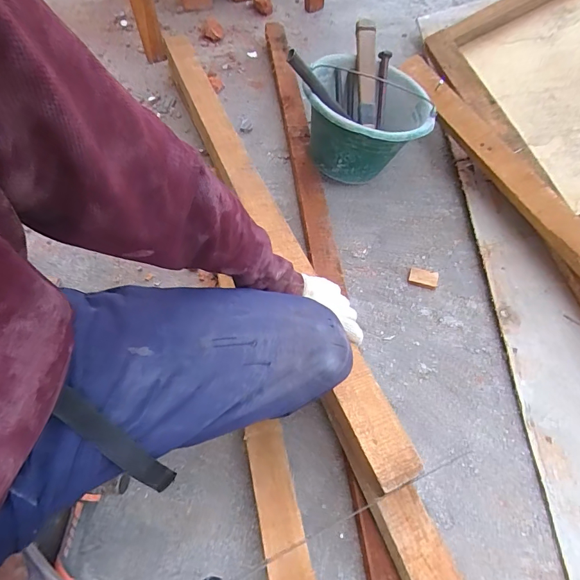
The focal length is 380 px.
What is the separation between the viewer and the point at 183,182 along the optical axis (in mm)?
313

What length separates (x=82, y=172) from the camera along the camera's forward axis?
0.227 metres

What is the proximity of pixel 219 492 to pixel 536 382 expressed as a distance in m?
0.527

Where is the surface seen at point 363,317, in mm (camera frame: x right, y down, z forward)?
(136, 52, 701)

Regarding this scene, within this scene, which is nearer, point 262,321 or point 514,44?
point 262,321

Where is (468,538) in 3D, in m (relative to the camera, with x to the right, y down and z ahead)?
(0.247, 0.344, 0.525)

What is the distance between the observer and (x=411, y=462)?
1.518ft

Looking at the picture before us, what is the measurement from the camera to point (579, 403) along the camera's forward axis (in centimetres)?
58.1

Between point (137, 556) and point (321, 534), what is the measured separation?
0.263m

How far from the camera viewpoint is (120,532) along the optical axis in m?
0.555

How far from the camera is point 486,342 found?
0.661 meters

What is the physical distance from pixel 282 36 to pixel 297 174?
0.534 meters

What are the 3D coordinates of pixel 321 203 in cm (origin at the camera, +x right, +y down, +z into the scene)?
(6.4, -18.0, 78.6)

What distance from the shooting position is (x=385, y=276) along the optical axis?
744 mm

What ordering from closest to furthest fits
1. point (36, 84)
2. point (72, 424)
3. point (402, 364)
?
point (36, 84) → point (72, 424) → point (402, 364)

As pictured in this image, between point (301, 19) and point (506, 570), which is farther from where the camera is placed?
point (301, 19)

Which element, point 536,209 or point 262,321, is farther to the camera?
point 536,209

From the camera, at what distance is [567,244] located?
0.625 m

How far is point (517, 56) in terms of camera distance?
0.875m

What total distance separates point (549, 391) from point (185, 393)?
1.837ft

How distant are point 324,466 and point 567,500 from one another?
33.9 centimetres

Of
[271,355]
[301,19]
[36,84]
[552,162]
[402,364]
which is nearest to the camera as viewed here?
[36,84]

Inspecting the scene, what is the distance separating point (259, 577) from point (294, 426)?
20.1 centimetres
